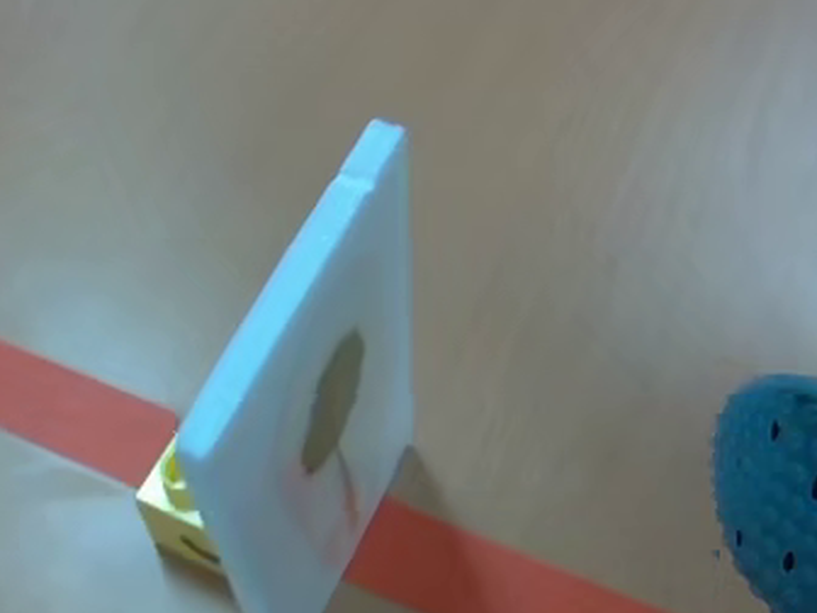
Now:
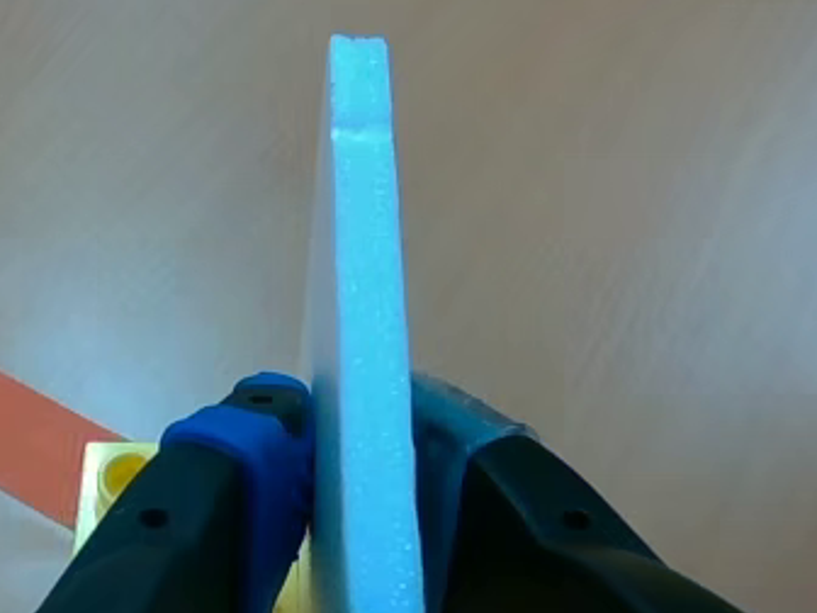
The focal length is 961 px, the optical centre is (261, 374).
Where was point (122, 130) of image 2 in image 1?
[112, 137]
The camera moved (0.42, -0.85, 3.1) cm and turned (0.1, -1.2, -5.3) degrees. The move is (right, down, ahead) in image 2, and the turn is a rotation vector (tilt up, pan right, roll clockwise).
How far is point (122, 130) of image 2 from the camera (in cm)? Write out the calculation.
In image 1: (112, 137)
Lens distortion: small
With the camera's turn undone = (112, 137) rotated by (-0.1, 1.2, 5.3) degrees = (155, 128)
Shift in x = 155 - 122 = 33 px
Pixels from centre = 155 - 261 = -106 px
Depth = (focal length × move right - pixels from centre × move ahead) / shift = (961 × 0.42 - (-106) × 3.1) / 33 = (403.62 - (-328.6)) / 33 = 732.22 / 33 = 22.2 cm
